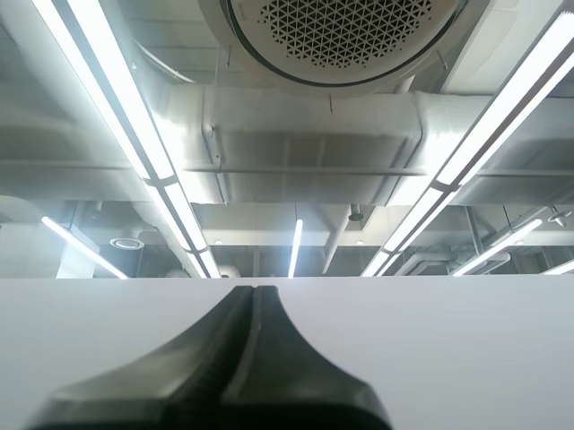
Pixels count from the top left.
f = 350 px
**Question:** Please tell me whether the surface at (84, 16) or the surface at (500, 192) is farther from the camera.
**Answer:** surface at (500, 192)

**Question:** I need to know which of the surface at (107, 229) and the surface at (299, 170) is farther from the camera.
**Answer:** surface at (107, 229)

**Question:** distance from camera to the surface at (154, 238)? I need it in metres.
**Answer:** 3.85

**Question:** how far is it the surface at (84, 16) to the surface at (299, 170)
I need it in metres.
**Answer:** 1.48

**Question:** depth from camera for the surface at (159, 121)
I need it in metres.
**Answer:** 2.07

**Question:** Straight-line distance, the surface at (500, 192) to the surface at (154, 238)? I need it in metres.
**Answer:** 3.39

